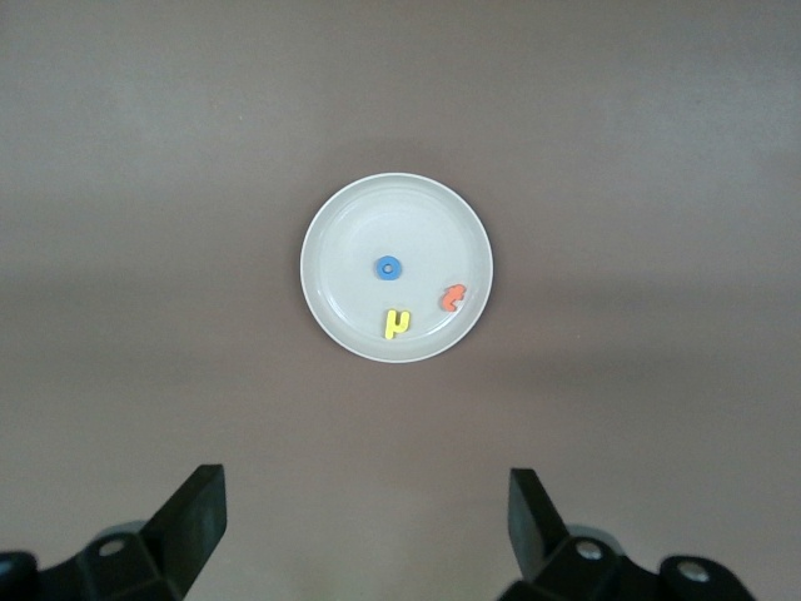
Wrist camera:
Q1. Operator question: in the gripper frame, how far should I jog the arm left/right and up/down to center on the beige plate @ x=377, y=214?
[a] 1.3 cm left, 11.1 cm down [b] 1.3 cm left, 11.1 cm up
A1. b

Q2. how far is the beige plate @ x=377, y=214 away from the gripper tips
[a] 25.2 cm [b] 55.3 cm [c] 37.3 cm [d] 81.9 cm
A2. c

